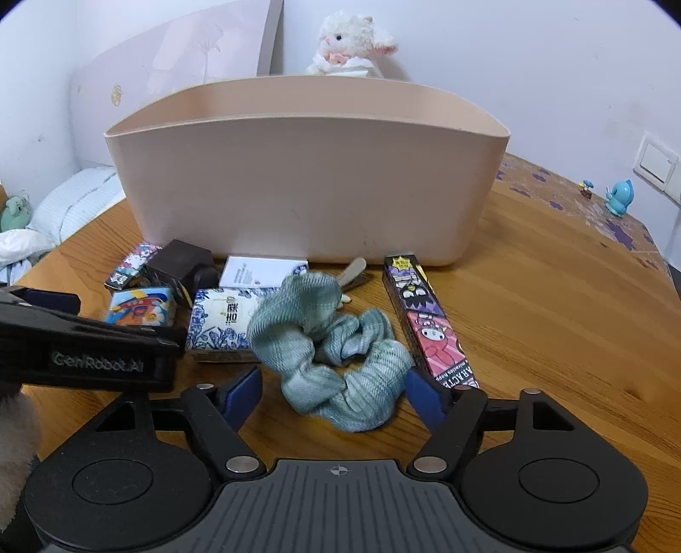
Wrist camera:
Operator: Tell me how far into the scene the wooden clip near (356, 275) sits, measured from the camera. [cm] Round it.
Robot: approx. 22 cm
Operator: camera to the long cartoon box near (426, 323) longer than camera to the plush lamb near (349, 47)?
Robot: no
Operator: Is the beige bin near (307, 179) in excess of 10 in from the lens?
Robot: no
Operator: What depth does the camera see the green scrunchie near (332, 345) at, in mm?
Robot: approx. 170 mm
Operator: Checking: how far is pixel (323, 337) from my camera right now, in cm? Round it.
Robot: approx. 17 cm
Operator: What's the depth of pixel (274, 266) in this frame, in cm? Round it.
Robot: approx. 22 cm
